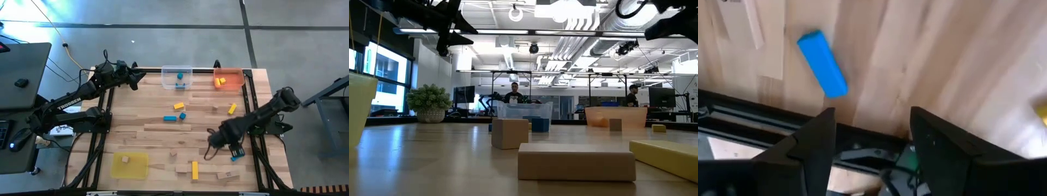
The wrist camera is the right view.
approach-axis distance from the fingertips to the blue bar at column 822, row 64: 12.1 centimetres
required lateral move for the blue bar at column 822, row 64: left
